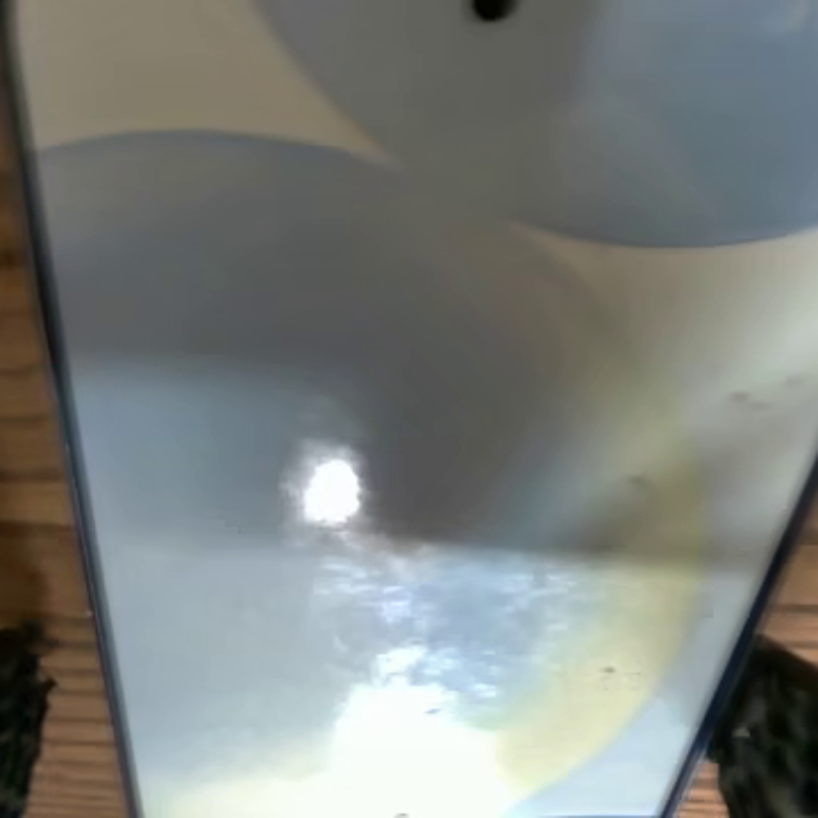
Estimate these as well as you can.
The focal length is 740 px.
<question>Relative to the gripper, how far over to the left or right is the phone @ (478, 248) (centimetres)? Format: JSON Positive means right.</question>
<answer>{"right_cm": 1.3}</answer>
